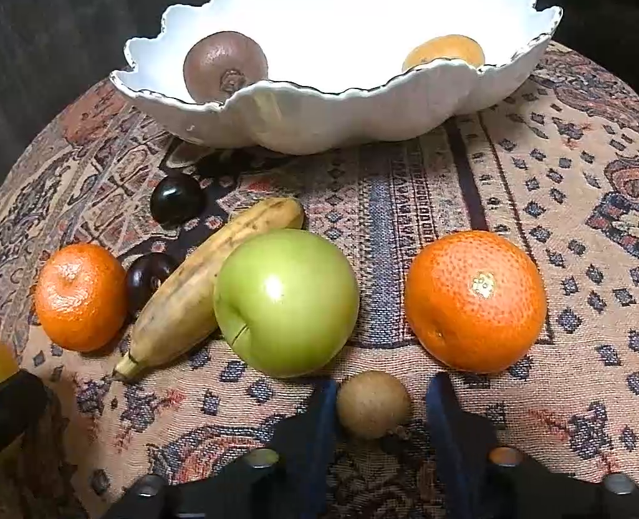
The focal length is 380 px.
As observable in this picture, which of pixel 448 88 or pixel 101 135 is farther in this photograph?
pixel 101 135

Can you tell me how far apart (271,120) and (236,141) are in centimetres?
3.7

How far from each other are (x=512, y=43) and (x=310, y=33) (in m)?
0.18

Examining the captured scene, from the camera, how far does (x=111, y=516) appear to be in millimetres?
58

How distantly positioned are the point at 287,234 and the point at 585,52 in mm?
397

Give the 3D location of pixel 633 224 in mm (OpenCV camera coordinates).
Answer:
(151, -20, 142)

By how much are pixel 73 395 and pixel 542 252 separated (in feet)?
0.72

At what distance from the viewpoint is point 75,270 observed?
5.53 inches

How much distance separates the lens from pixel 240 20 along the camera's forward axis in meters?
0.29

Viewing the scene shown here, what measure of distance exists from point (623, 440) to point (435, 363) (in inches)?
3.02

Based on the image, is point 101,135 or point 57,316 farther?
point 101,135

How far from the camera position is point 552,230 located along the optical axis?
0.15 metres

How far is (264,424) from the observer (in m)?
0.13

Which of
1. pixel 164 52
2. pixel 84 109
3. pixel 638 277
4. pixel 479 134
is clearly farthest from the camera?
pixel 84 109

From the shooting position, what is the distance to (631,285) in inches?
4.92

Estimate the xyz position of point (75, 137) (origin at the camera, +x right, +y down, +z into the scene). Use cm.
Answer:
(-23.6, -11.7, 30.1)

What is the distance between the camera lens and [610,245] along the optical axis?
139 mm

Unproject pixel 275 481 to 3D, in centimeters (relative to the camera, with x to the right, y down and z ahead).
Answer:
(-1.1, 4.7, 7.3)

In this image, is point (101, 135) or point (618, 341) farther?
point (101, 135)

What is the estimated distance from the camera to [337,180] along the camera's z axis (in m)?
0.19

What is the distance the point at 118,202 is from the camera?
219 mm

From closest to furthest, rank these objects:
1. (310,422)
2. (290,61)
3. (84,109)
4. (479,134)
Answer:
(310,422) < (479,134) < (290,61) < (84,109)

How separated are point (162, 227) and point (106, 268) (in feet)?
0.18
